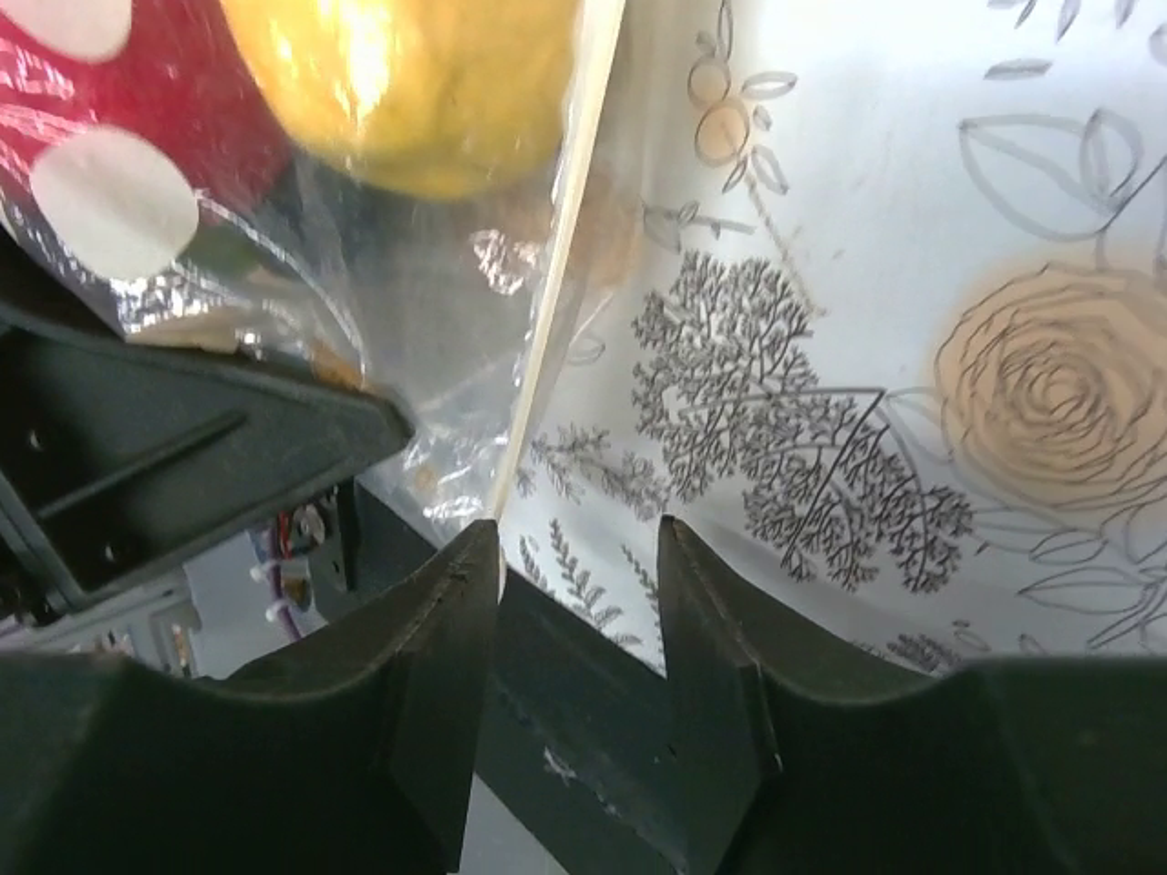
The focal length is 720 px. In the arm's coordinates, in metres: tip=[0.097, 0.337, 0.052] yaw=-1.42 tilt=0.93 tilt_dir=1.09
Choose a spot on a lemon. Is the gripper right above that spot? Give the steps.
Lemon: pixel (431, 99)
Going straight down, the gripper lands at: (691, 486)
Error right in the picture ≈ -0.015 m
Error up in the picture ≈ 0.082 m
Picture right, in the arm's axes = (cos(yaw), sin(yaw)) = (cos(-1.42), sin(-1.42)) = (0.150, -0.989)
Picture up, in the arm's axes = (-sin(yaw), cos(yaw)) = (0.989, 0.150)
Move = error right × picture right + error up × picture up = -0.015 × (0.150, -0.989) + 0.082 × (0.989, 0.150) = (0.079, 0.027) m
New position = tip + move = (0.097, 0.337) + (0.079, 0.027) = (0.176, 0.364) m
Length of the move = √(0.079² + 0.027²) = 0.083 m
Lined up (within 0.02 m)? 0.083 ≥ 0.02, so no
